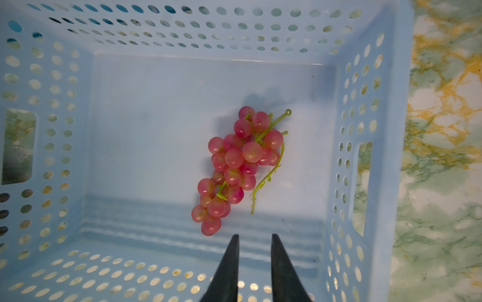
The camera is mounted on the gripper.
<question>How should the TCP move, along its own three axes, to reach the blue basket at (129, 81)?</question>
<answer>You'd move 0.157 metres to the left, 0.063 metres up and 0.163 metres forward.</answer>
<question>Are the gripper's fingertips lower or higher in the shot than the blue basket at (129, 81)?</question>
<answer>In the shot, the gripper's fingertips appear lower than the blue basket at (129, 81).</answer>
